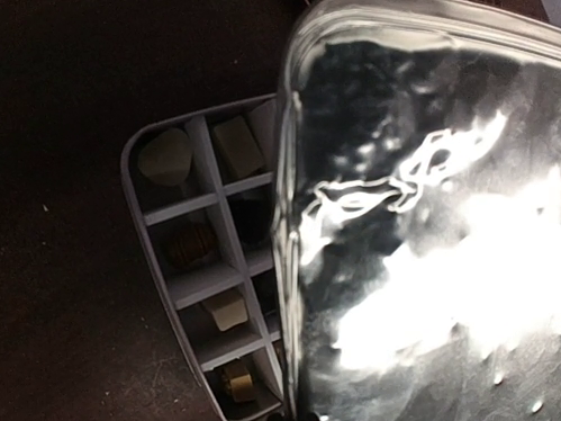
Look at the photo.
> the camera and the spot at pixel 186,290 more than 0.5 m apart?
no
> the camera and the spot at pixel 23,230 more than 0.08 m apart?
yes
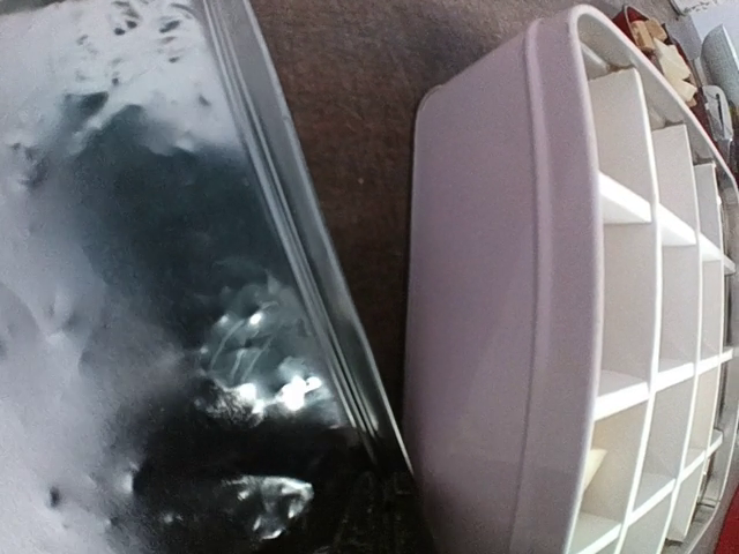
> the camera and the spot at pixel 150,423 more than 0.03 m apart?
yes
> the camera and the spot at pixel 103,351 more than 0.1 m apart?
no
